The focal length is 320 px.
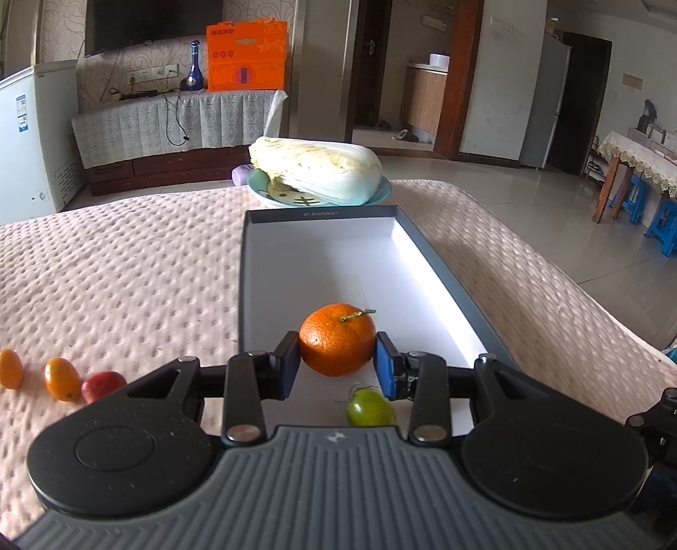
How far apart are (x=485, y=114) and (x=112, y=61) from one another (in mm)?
2889

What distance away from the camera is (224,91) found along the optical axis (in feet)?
4.555

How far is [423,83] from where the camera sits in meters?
2.806

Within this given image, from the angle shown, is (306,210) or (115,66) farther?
(115,66)

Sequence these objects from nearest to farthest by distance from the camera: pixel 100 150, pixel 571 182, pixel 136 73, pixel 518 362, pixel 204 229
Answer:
pixel 518 362, pixel 204 229, pixel 100 150, pixel 136 73, pixel 571 182

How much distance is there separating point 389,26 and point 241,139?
2.431 metres

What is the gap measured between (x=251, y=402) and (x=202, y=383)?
27 millimetres

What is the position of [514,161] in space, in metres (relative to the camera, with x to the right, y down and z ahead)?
(1.771, -1.038, 2.693)

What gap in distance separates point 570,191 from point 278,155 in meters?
3.375

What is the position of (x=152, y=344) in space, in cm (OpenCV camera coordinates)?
(-15.1, 6.5, 22.1)

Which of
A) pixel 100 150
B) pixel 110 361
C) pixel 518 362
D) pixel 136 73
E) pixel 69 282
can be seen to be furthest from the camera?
pixel 136 73

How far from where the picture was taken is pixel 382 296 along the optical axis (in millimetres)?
291

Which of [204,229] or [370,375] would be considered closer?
[370,375]

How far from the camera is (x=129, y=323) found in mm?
234

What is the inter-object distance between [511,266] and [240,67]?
5.130ft

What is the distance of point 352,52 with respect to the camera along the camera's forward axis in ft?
5.715

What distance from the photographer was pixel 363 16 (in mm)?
1614

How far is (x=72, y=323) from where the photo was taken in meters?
0.217

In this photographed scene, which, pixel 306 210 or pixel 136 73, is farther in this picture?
pixel 136 73

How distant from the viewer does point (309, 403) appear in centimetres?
19.7

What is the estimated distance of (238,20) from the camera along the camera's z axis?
1.449m

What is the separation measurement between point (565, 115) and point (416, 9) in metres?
2.078

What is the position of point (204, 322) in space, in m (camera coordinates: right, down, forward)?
(-0.113, 0.048, 0.249)
